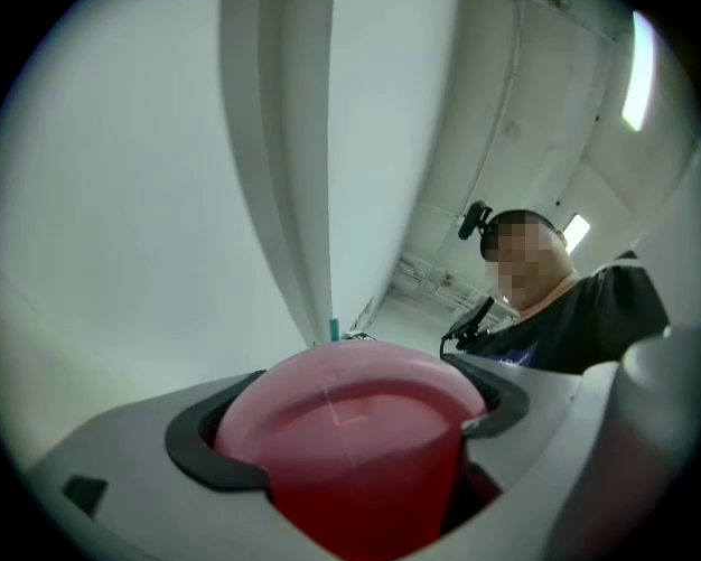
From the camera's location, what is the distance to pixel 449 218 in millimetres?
1732

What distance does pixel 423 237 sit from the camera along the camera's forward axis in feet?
6.891

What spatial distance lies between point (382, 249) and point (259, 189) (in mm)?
1010

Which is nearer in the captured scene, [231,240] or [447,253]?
[231,240]

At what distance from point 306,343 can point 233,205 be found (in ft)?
3.833

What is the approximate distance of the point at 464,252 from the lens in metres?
2.065

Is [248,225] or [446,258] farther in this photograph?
[446,258]

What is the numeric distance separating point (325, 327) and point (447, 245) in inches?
78.19

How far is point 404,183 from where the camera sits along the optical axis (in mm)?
977

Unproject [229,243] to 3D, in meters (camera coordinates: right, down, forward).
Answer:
(-0.347, -0.104, 0.417)

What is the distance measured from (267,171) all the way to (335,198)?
21.7 cm

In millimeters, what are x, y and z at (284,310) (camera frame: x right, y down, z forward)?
(-338, 157, 833)

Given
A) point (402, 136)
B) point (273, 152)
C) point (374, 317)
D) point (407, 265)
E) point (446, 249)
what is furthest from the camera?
point (374, 317)

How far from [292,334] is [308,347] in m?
0.427

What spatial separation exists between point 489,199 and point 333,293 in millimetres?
2042

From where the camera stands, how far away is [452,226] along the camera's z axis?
1.748 metres

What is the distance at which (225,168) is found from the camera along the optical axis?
12.04 inches

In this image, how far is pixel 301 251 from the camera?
72.8 cm

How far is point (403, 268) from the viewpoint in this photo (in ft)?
8.365

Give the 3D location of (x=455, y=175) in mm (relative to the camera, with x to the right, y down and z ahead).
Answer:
(1084, -1092, 1402)

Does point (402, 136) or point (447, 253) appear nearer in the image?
point (402, 136)

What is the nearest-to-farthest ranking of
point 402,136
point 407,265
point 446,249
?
point 402,136 → point 446,249 → point 407,265

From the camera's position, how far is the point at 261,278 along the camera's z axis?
1.956ft
